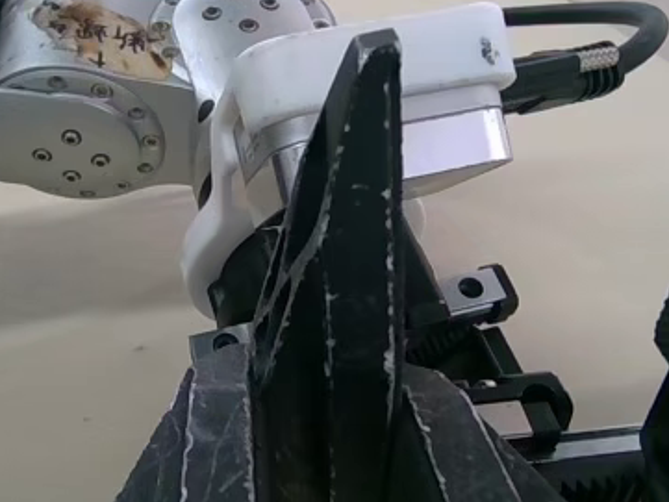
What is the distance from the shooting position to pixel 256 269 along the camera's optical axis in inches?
6.58

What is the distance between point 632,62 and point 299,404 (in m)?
0.118

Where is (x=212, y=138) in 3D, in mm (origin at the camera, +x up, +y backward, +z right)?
(26, -170, -28)

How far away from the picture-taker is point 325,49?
123mm

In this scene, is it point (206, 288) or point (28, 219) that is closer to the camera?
point (206, 288)

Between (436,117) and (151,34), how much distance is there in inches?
4.88

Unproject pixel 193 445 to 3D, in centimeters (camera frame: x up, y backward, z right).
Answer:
(-1.8, -6.7, -1.3)

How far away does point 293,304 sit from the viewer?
0.071 meters

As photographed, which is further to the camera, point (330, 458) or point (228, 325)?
point (228, 325)

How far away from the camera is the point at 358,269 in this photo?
68mm

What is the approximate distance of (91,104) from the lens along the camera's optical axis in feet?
0.666

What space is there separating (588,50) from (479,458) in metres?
0.109

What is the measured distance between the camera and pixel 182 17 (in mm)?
215

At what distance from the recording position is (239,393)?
0.241 ft

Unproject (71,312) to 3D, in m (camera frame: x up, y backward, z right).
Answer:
(-0.021, -0.240, -0.089)

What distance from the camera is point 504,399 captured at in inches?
5.05

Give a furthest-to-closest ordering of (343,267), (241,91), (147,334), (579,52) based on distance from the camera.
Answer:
(147,334)
(579,52)
(241,91)
(343,267)

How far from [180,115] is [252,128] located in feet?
0.302

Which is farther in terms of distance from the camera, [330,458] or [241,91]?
[241,91]

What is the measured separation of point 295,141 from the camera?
123 mm

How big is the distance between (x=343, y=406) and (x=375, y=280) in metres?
0.013

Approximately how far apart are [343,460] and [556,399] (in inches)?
2.58

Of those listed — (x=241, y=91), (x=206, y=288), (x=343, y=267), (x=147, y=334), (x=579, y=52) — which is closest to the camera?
(x=343, y=267)
